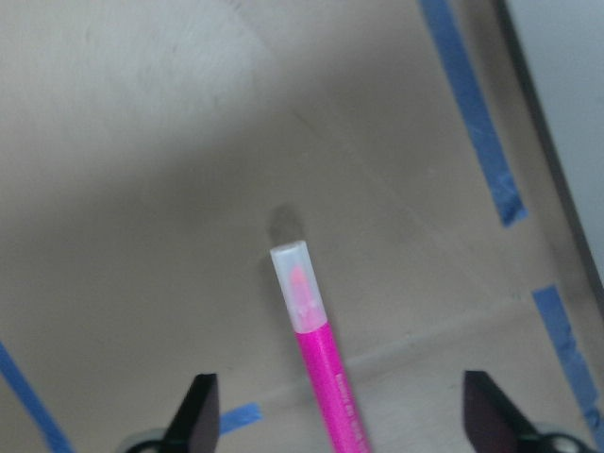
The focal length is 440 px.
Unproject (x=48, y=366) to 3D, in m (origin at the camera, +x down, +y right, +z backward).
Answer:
(0.068, -0.126, -0.212)

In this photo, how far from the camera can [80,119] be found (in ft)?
0.573

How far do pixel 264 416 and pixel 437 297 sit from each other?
3.96 inches

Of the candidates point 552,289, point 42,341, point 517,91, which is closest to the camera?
point 517,91

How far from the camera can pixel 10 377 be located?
0.215m

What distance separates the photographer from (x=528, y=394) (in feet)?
0.656

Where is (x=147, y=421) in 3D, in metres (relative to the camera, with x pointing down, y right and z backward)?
(0.097, -0.080, -0.218)

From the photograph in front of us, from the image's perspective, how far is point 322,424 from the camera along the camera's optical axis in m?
0.212

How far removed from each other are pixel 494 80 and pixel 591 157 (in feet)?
0.151

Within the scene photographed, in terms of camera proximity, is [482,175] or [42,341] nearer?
[482,175]

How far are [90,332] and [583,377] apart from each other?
225mm

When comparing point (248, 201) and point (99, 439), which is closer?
point (248, 201)

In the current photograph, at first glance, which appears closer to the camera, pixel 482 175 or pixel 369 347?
pixel 482 175

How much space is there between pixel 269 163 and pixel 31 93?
97 mm

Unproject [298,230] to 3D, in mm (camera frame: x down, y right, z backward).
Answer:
(2, -5, -184)

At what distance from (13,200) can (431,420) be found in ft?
0.689

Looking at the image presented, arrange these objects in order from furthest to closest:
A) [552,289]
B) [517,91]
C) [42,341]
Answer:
[42,341]
[552,289]
[517,91]

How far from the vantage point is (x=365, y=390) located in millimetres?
204

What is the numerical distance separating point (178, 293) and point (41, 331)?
7.1 centimetres

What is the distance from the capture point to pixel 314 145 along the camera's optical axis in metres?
0.174

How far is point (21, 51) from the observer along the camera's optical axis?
0.551 ft

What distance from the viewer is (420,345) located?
7.72 inches

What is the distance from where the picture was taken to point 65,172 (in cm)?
18.1
